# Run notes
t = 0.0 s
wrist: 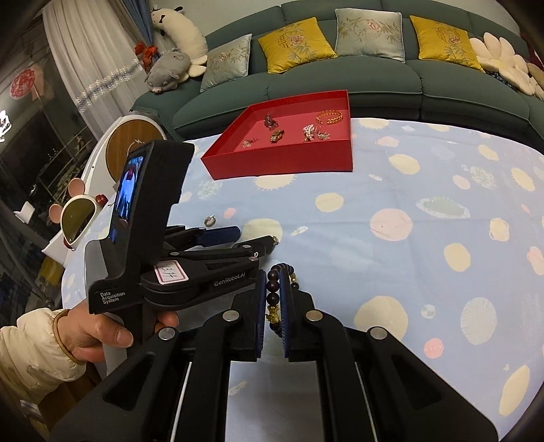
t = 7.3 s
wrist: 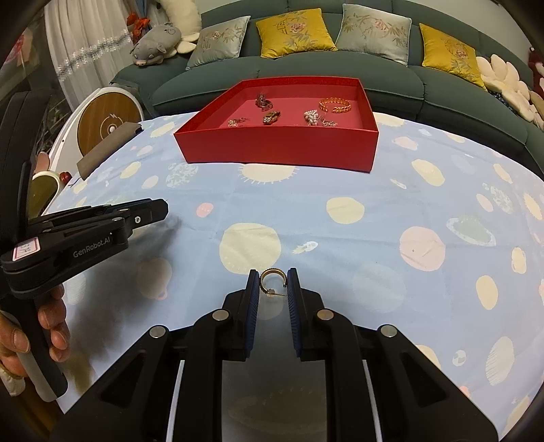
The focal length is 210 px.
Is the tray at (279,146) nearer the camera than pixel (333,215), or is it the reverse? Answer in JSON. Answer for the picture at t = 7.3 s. {"value": "pixel (333,215)"}
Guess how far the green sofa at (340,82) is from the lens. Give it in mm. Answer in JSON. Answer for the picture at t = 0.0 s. {"value_mm": 693}
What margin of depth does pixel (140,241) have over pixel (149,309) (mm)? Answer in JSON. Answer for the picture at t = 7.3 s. {"value_mm": 49}
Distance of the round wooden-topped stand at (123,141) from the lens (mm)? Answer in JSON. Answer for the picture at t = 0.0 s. {"value_mm": 922}
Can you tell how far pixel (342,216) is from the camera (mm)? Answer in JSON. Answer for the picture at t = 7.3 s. {"value_mm": 175}
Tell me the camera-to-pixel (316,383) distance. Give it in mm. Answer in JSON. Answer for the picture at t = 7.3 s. {"value_mm": 98}
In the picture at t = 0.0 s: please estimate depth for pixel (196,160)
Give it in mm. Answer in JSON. {"value_mm": 448}
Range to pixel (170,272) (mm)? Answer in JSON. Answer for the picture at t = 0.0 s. {"value_mm": 107}
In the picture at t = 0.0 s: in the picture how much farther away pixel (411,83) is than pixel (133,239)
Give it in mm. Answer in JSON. {"value_mm": 475}
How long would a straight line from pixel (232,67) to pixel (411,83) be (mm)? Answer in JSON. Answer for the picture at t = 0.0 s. {"value_mm": 1062}
